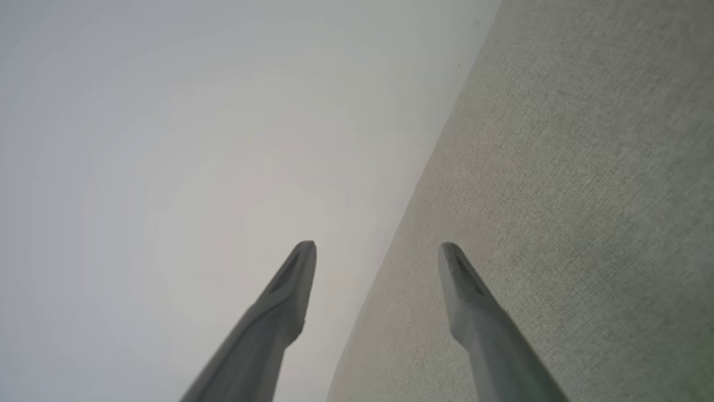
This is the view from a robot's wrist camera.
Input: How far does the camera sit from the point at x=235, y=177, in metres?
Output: 0.613
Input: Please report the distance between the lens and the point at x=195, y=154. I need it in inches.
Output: 23.2
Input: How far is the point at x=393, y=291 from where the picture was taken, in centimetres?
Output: 41.0
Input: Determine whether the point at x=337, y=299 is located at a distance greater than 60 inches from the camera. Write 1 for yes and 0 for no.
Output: 0
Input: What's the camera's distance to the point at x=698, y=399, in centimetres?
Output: 9.5
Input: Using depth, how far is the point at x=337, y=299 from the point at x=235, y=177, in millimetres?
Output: 378
